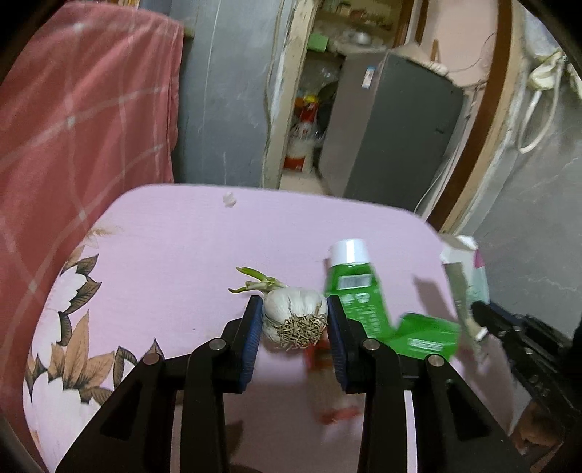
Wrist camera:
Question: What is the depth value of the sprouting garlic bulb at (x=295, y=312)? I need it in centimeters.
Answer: 10.4

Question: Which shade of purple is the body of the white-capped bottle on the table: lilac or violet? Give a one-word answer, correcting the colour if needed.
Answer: Green

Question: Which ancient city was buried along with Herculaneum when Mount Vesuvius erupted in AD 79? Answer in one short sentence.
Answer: Pompeii was buried in that eruption.

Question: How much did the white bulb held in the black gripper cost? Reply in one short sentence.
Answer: The photo can't tell me what the bulb cost.

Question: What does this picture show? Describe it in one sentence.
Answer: A black gripper holds a white bulb with a sprout over a table with a leaf-patterned cover, with a bottle and other items nearby and a second gripper at the right.

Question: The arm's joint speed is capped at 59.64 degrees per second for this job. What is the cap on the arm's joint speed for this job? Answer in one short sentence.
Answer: The joint speed is capped at 59.64 degrees per second.

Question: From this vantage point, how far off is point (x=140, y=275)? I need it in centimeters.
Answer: 14.9

